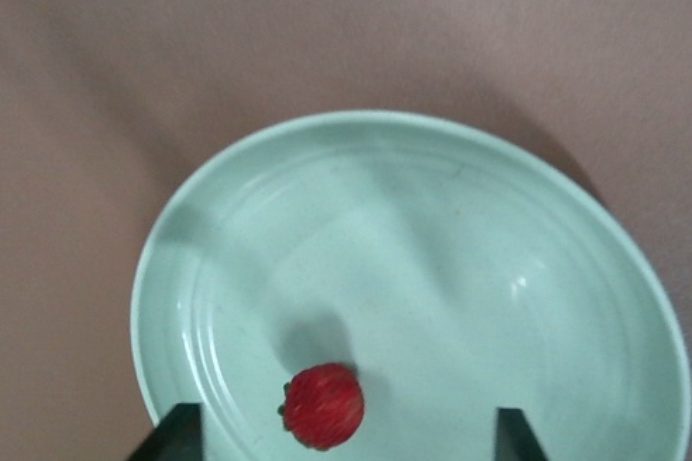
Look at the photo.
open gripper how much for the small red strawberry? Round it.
3 centimeters.
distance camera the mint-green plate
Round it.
20 centimeters.
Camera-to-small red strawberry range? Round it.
20 centimeters.
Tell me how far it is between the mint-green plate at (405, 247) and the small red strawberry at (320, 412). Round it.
7 centimeters.
